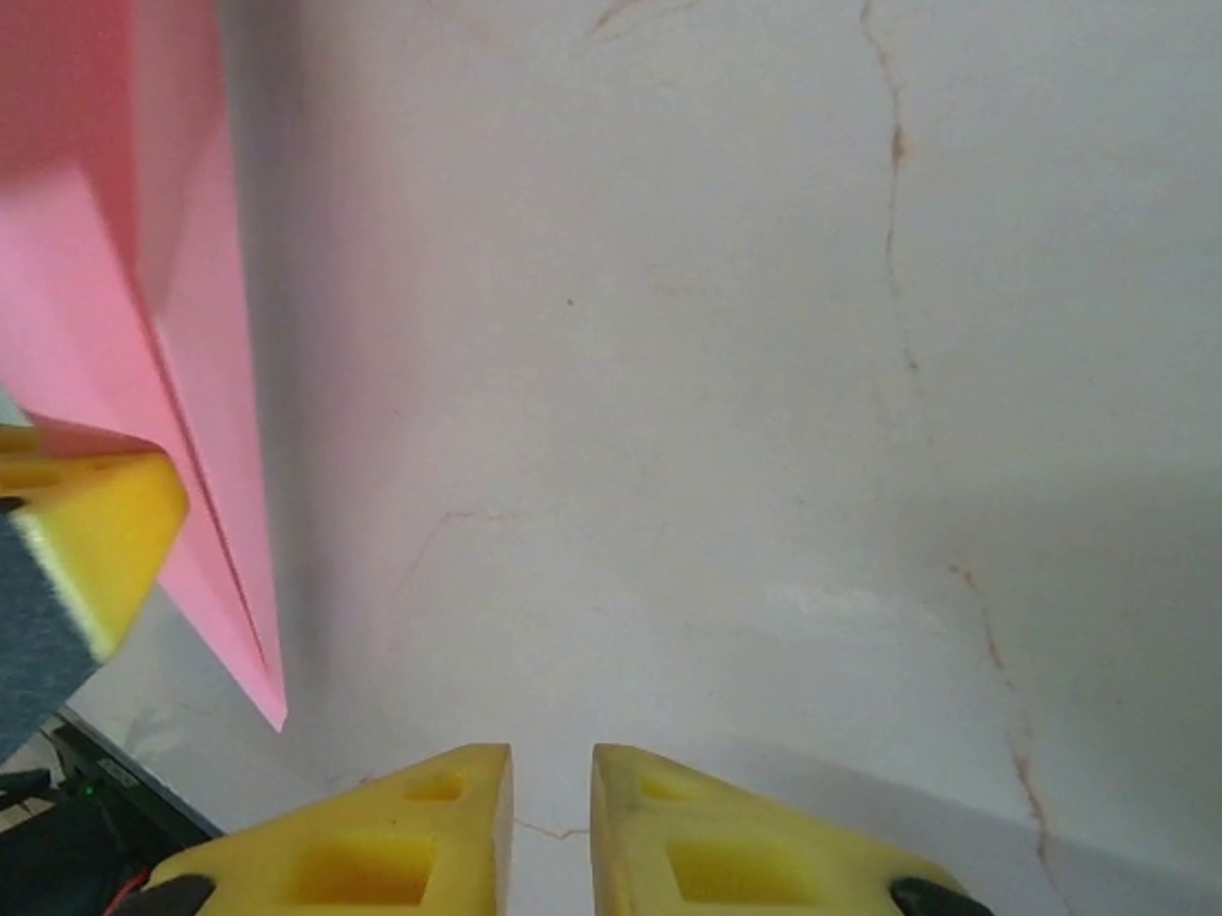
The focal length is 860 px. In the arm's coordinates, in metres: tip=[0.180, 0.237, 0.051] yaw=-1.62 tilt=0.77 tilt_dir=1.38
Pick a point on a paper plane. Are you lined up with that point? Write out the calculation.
Paper plane: pixel (86, 239)
Where the gripper would land, going straight down: (757, 640)
Offset right in the picture ≈ -0.111 m
Offset up in the picture ≈ 0.051 m
Picture right, in the arm's axes = (cos(yaw), sin(yaw)) = (cos(-1.62), sin(-1.62)) = (-0.049, -0.999)
Picture up, in the arm's axes = (-sin(yaw), cos(yaw)) = (0.999, -0.049)
Move = offset right * picture right + offset up * picture up = -0.111 * (-0.049, -0.999) + 0.051 * (0.999, -0.049) = (0.056, 0.108) m
Target = tip + move = (0.180, 0.237) + (0.056, 0.108) = (0.236, 0.345) m
Length of the move = sqrt(0.056^2 + 0.108^2) = 0.122 m
Lined up (within 0.02 m)? 0.122 >= 0.02, so no
